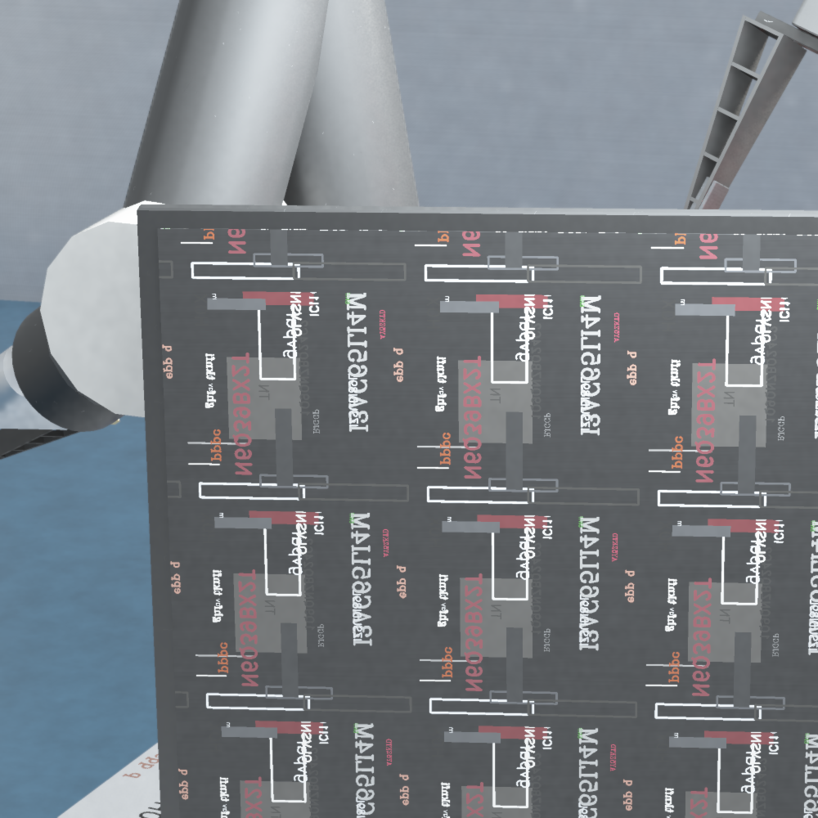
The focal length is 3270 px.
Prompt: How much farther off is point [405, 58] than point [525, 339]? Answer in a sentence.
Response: Point [405, 58] is 367 centimeters farther back.

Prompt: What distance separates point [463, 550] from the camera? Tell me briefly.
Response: Maybe 148 centimeters.

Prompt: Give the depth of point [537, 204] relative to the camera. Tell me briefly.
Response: About 513 centimeters from the camera.

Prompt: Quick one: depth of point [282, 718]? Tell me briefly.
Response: Close to 151 centimeters.

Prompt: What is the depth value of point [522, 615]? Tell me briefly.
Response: Roughly 148 centimeters.

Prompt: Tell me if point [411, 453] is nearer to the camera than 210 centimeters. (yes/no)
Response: Yes

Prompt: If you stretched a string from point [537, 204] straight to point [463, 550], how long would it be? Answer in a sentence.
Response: I'd say 368 centimeters.

